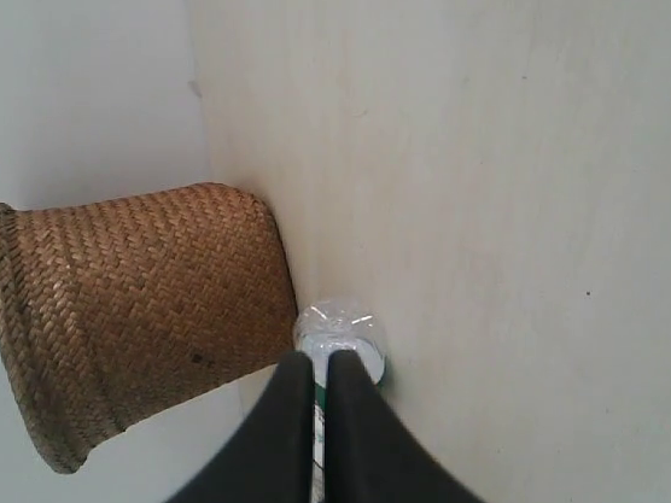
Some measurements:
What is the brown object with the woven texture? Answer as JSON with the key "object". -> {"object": "basket"}
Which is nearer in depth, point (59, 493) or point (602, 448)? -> point (602, 448)
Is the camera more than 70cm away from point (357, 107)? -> no
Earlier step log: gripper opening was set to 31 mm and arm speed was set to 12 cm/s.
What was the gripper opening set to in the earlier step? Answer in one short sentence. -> The gripper opening was set to 31 mm.
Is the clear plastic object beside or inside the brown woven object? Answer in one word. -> Beside
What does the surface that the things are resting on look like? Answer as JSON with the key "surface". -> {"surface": "pale, smooth, light wood-coloured surface"}
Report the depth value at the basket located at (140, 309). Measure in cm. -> 48.6cm
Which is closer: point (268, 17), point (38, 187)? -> point (268, 17)
